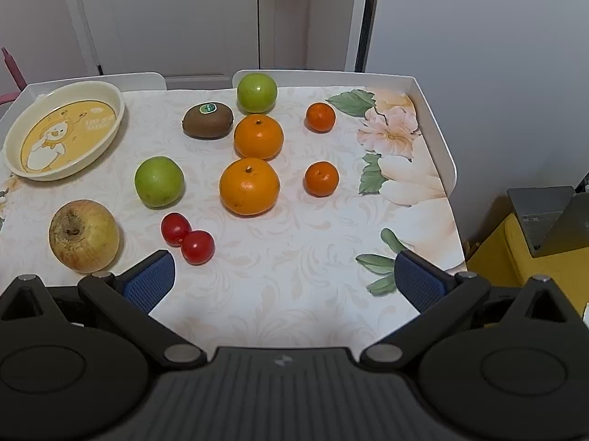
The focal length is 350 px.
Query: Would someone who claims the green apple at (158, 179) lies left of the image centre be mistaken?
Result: no
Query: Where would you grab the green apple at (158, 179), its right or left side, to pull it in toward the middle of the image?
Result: right
